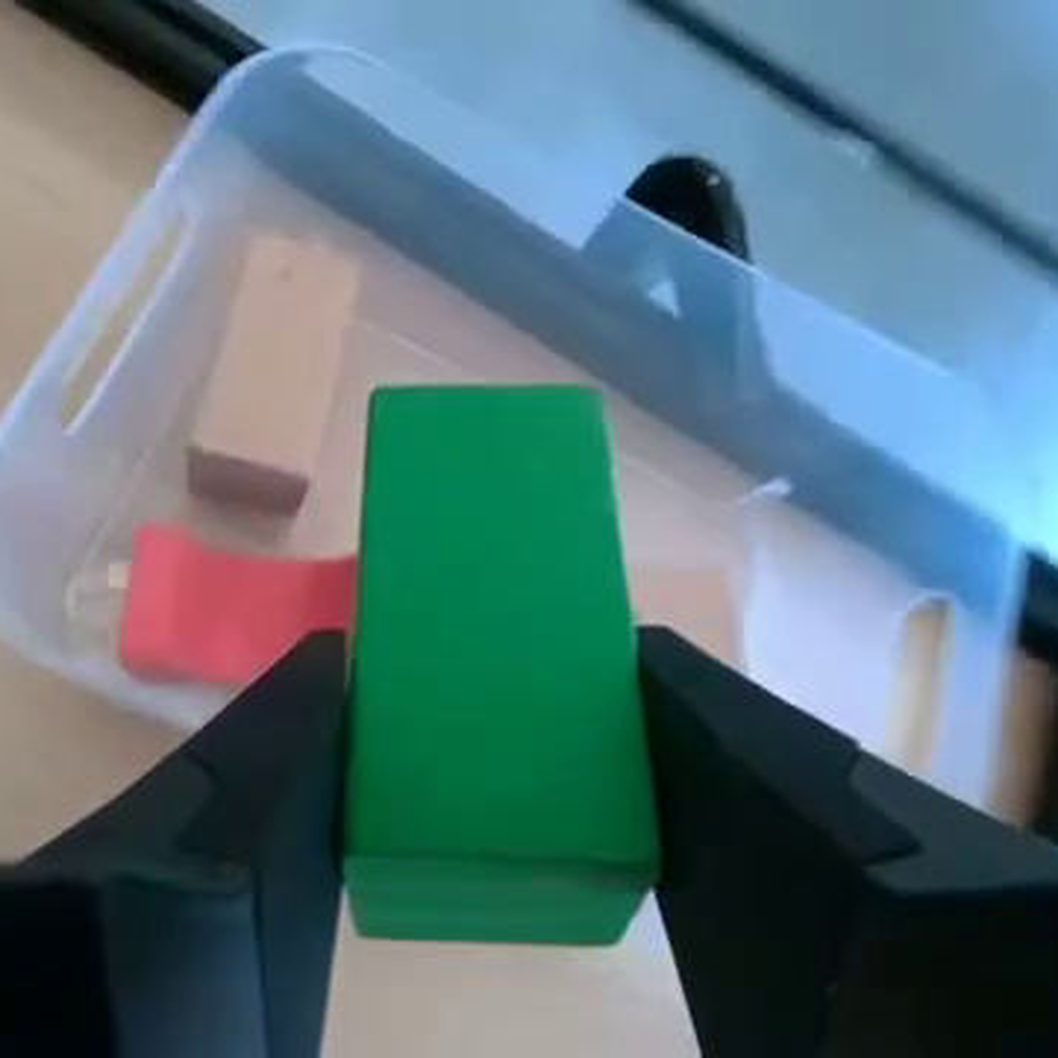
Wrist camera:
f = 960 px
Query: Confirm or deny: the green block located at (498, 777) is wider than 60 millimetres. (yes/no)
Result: No.
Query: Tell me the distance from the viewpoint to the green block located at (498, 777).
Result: 91 millimetres.
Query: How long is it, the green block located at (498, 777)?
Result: 64 millimetres.
